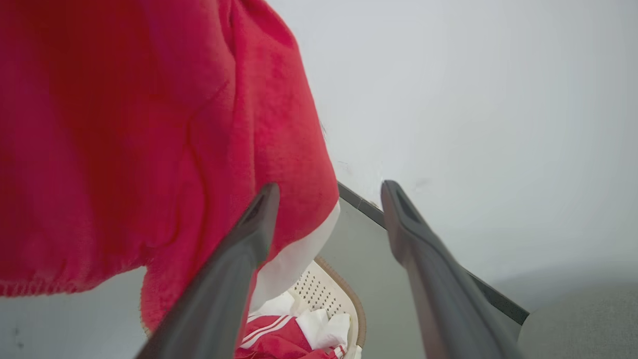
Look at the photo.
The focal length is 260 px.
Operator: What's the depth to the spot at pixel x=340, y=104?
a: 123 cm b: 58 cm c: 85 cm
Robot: b: 58 cm
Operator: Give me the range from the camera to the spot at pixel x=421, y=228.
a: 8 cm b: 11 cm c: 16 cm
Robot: a: 8 cm
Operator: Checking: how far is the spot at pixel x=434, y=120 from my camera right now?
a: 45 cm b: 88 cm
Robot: a: 45 cm
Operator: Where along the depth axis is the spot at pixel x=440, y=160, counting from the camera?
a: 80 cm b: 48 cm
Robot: b: 48 cm
